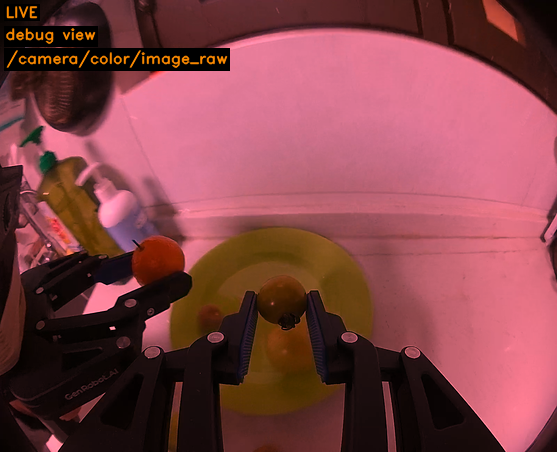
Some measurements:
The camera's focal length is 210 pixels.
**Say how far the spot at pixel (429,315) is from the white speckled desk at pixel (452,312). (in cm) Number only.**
3.5

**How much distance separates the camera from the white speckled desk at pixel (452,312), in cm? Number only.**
18.0

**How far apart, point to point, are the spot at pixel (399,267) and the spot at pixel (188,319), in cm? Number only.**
26.2

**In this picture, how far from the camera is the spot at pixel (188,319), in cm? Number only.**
21.7

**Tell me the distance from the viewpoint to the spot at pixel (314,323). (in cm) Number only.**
8.9

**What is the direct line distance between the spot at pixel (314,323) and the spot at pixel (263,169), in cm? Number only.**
19.8

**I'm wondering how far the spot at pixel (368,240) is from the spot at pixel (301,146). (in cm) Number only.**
15.2

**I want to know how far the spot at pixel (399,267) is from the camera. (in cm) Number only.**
23.7

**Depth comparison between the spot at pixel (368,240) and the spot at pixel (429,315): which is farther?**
spot at pixel (368,240)

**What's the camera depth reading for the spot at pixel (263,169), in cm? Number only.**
24.2

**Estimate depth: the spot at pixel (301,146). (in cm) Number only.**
21.5

